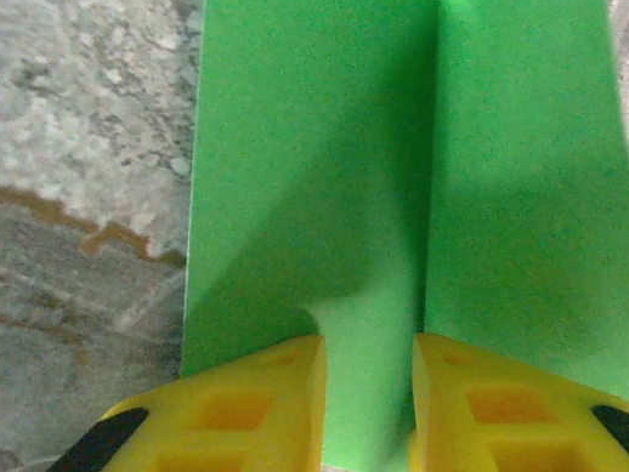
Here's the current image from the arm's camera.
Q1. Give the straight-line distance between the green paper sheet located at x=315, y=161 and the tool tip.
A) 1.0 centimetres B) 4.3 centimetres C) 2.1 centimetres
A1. B

